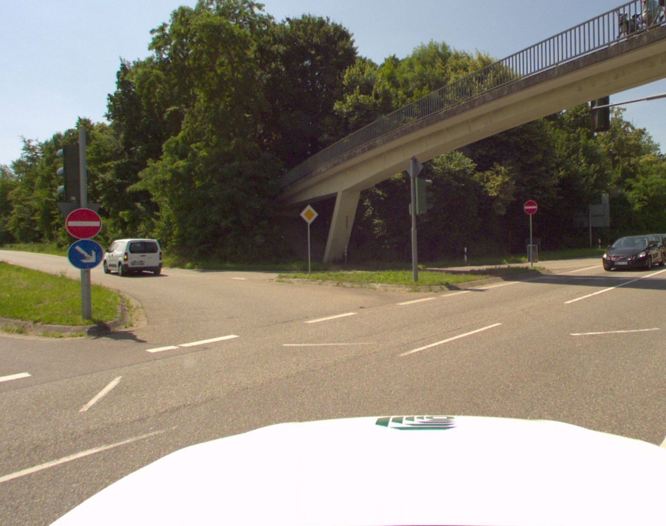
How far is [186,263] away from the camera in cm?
3209

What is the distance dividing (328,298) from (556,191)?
3489cm

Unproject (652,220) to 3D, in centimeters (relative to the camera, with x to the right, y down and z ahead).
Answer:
(4007, -519, 5481)

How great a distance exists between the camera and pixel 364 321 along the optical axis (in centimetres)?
961

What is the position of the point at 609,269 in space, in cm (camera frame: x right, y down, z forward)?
(1182, 32, 1905)

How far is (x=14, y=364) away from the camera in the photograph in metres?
7.56

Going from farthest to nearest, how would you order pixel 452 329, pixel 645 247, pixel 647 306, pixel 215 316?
pixel 645 247 > pixel 215 316 > pixel 647 306 > pixel 452 329

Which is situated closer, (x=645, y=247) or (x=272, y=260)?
(x=645, y=247)

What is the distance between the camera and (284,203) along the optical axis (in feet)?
119

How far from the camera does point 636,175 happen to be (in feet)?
193

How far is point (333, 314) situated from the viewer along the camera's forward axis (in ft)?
34.9

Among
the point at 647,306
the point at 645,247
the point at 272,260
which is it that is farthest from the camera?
the point at 272,260

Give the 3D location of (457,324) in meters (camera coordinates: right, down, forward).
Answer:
(2.31, 1.10, 8.63)

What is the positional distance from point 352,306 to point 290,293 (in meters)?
4.08

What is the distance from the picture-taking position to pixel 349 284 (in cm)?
1710

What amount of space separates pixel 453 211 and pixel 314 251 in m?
10.1

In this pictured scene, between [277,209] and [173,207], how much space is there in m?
6.98

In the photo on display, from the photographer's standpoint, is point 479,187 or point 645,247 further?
point 479,187

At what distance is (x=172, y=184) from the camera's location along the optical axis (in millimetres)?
33605

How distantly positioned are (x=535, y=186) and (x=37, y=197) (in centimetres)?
6689

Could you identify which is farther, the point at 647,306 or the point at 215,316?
the point at 215,316

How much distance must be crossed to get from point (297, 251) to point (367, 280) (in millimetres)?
17798

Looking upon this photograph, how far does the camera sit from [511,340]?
6.77 metres
